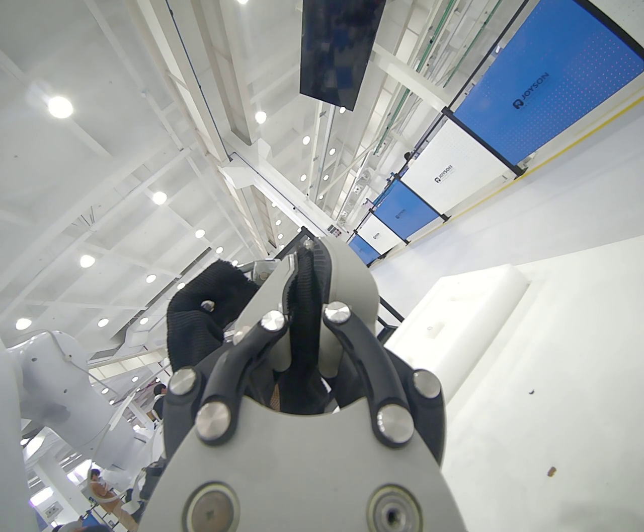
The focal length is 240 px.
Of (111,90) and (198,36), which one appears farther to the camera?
(198,36)

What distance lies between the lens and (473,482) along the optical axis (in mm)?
229

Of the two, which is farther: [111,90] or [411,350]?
[111,90]

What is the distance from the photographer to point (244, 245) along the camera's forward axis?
18.459 ft

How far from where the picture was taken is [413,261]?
3.487 meters

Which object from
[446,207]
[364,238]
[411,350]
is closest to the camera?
[411,350]

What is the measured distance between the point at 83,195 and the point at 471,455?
11.118 ft

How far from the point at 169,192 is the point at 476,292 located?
3.820 metres

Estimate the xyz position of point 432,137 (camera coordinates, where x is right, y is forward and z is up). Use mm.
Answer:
(1547, 3097, 1647)

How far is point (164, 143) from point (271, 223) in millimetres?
2513

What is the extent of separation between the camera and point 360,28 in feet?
7.641

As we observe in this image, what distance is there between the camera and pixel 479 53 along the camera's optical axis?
121.45 inches

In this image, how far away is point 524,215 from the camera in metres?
1.899

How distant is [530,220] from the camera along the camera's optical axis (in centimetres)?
177.7

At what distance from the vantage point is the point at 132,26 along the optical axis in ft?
5.946

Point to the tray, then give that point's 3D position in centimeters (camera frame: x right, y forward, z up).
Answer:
[468,313], at (25.5, 39.6, -8.6)

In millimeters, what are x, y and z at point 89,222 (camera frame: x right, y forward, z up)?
(-2567, 2591, 444)

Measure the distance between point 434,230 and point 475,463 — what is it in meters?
4.006
